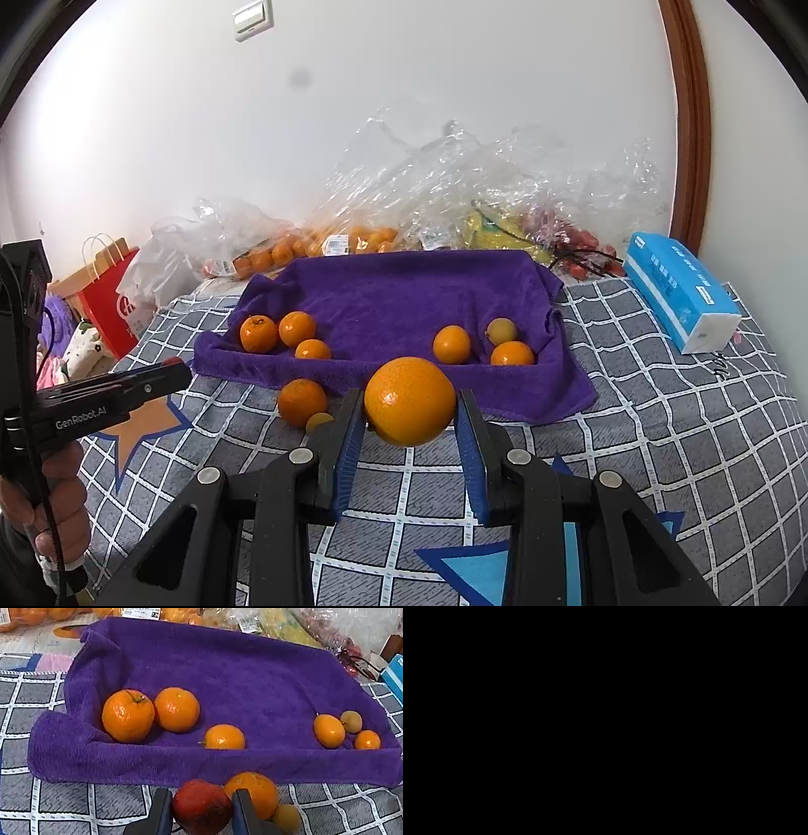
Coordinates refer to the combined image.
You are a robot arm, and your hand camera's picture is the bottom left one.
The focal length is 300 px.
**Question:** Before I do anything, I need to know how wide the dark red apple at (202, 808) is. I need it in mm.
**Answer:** roughly 22mm

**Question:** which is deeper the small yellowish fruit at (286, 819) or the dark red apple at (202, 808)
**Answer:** the small yellowish fruit

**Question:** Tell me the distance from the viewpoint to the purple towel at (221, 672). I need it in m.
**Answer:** roughly 0.35m

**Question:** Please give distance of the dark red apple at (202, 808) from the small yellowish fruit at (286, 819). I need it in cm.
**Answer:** roughly 12cm

